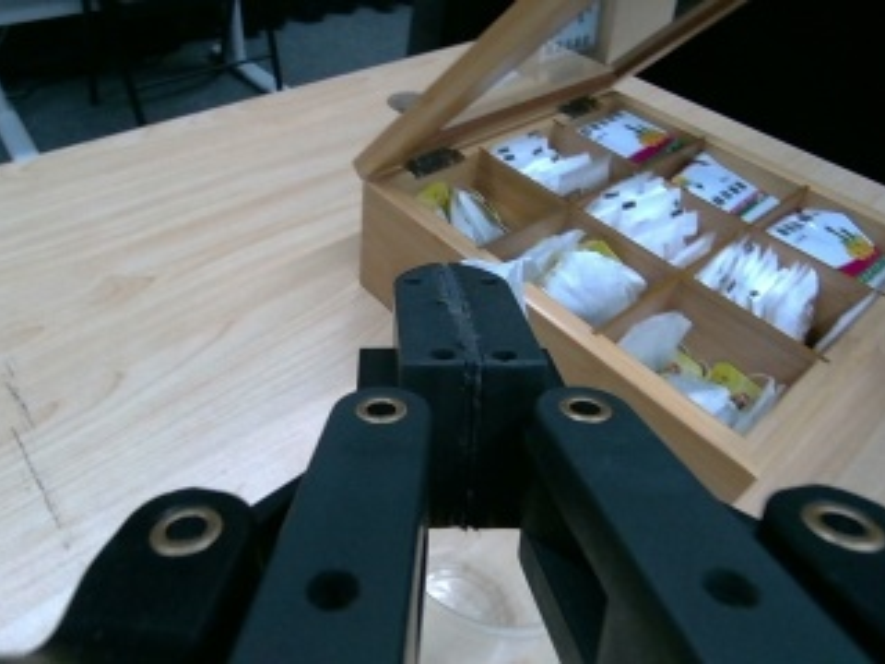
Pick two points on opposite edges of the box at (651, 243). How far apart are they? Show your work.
Physical size ~ 20.0 cm
Opposite edges: (464, 56), (822, 414)
Size in pixels = sqrt((822 - 464)**2 + (414 - 56)**2) = 506 px
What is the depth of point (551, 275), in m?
0.29
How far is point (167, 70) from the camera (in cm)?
212.9
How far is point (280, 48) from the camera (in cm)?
232.2
